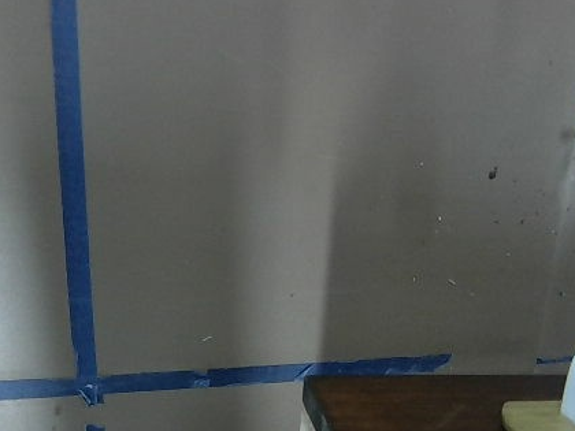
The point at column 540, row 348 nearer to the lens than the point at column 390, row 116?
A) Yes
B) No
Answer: B)
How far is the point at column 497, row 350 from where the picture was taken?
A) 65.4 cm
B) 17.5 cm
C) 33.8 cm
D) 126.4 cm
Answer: C)
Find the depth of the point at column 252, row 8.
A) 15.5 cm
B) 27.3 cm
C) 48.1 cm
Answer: B)
